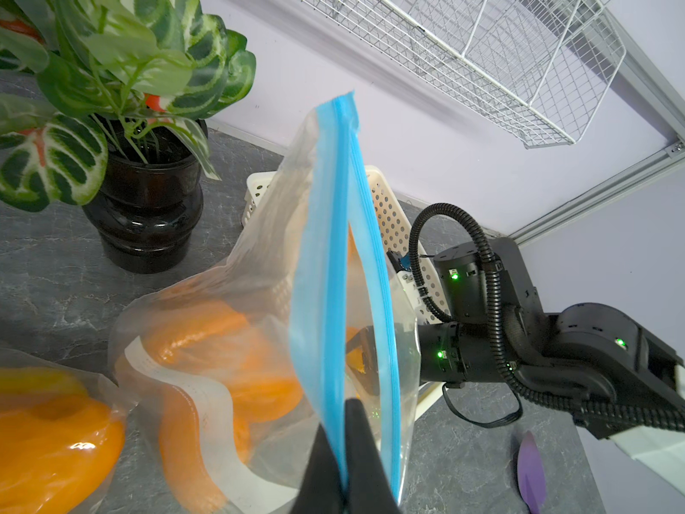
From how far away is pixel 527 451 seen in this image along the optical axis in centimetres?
52.0

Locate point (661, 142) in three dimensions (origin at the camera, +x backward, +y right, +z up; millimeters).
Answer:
(-622, 675, 228)

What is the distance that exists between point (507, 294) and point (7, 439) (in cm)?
33.9

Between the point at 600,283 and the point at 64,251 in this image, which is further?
the point at 600,283

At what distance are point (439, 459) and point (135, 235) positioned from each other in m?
0.481

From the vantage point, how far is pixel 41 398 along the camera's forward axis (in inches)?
8.06

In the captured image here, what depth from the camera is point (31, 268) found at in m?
0.289

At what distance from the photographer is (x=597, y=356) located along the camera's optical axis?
18.6 centimetres

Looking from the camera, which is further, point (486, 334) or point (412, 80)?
point (412, 80)

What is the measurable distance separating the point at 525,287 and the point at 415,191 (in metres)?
0.506

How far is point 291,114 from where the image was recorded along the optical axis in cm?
50.5

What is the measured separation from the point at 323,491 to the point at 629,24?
65.5 centimetres

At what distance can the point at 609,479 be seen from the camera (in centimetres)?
58.7

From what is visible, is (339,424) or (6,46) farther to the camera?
(6,46)

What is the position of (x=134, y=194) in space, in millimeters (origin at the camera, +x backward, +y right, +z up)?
(-228, -168, 48)

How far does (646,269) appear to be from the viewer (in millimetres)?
637

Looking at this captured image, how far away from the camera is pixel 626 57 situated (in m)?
0.437

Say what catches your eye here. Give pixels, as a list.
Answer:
- blue zipper strip [334, 249]
